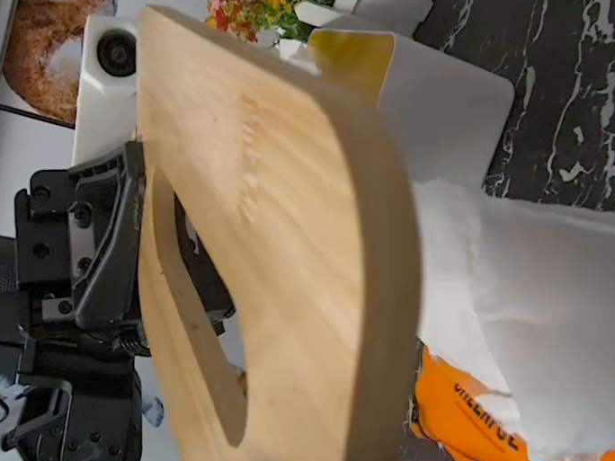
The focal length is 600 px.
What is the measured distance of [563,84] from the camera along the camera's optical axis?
0.37 m

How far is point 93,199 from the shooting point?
0.945 ft

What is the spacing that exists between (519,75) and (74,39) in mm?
530

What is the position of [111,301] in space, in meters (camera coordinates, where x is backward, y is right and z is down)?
(-0.275, -0.092, 0.031)

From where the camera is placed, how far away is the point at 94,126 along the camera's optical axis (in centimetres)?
30.9

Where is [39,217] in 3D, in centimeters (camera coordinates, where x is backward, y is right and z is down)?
(-29.2, -13.5, -0.6)

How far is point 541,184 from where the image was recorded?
0.37 metres

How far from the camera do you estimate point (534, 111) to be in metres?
0.39

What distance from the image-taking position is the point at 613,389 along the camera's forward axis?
174 millimetres

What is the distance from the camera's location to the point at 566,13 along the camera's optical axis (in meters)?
0.38

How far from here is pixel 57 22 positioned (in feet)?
2.31

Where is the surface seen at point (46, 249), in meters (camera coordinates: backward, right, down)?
(-0.296, -0.133, 0.009)

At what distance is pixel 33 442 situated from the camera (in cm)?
35.3
